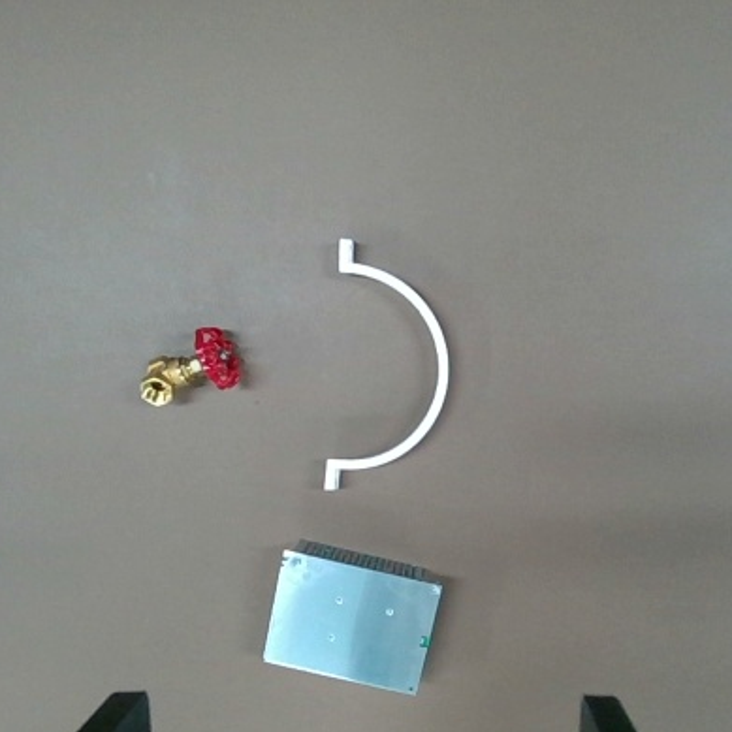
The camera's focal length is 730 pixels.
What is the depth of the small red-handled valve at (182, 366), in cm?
57.9
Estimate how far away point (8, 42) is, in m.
0.564
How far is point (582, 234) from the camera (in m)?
0.571
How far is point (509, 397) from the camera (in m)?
0.595
